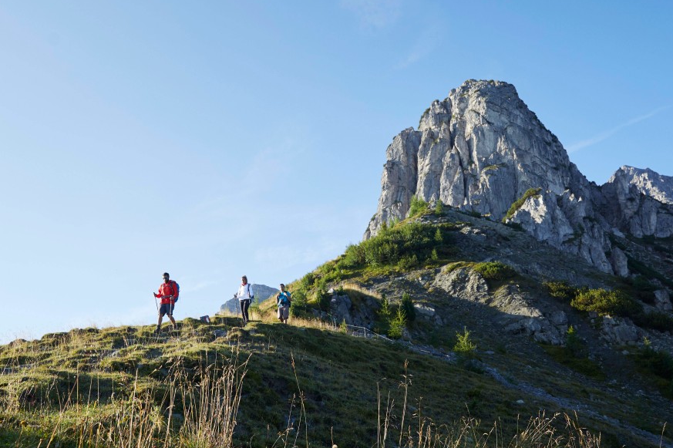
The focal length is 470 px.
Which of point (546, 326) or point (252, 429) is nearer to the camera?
point (252, 429)

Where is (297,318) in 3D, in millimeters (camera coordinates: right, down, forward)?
(-2191, 5469, 26384)

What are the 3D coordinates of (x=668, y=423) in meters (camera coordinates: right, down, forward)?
(14.53, 8.81, 20.29)

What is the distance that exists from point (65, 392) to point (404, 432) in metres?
7.27

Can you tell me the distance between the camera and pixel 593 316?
3382 cm

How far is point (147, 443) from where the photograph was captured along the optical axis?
4.37 m

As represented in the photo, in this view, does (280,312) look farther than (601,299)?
No

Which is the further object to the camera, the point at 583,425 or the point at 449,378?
the point at 449,378

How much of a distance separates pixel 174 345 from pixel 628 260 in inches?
2984

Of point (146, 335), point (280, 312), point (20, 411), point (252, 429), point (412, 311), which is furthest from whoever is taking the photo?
point (412, 311)

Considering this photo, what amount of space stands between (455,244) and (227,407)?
48.6 meters

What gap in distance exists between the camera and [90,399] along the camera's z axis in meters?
8.70

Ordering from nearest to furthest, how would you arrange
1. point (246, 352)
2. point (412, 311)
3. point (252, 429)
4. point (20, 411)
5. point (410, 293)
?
point (20, 411) < point (252, 429) < point (246, 352) < point (412, 311) < point (410, 293)

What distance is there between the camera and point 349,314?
31.5 metres

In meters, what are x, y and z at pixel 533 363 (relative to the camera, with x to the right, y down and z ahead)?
(11.37, 8.15, 26.86)

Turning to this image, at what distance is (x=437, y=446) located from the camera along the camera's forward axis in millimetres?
8407

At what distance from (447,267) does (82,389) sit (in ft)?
121

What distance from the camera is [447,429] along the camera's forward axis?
10.8m

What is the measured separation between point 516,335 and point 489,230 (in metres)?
24.8

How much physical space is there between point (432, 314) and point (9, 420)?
30.9 m

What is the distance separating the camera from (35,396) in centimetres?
831

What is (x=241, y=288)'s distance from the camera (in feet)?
70.7

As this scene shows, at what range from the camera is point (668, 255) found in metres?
79.4
